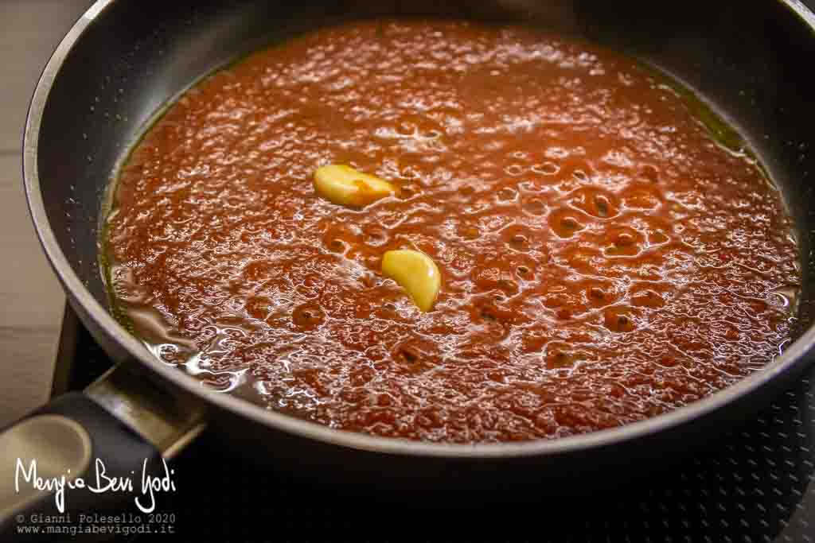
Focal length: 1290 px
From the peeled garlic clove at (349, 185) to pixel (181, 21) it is 11.4 centimeters.
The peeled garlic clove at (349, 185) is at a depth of 43.5 centimeters.
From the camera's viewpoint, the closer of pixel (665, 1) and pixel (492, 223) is pixel (492, 223).
